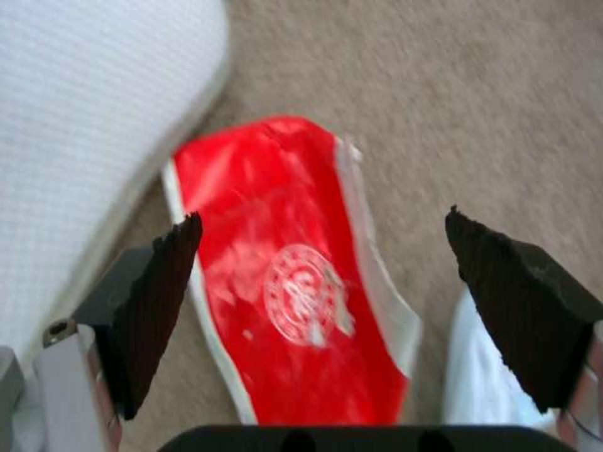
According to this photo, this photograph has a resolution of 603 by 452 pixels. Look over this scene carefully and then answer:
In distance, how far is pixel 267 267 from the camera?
158 mm

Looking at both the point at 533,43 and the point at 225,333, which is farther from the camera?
the point at 533,43

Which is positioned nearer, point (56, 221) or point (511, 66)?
point (56, 221)

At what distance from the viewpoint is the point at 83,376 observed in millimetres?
61

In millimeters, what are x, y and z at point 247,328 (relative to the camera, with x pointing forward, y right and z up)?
(150, -27, -37)

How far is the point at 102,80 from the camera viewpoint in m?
0.12

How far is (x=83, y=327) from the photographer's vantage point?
69mm

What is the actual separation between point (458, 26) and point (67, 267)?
330 millimetres

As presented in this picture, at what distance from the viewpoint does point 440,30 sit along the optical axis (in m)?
0.28

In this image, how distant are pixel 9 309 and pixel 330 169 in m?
0.14

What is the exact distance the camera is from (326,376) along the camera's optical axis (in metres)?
0.15

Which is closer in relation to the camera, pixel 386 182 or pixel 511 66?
pixel 386 182

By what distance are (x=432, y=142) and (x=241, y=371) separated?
206mm

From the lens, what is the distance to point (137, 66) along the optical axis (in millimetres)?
133

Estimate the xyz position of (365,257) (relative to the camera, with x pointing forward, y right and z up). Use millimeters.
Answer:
(170, 35, -13)

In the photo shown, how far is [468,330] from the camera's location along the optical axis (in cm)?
17.8

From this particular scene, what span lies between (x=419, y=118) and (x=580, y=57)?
24.6 cm
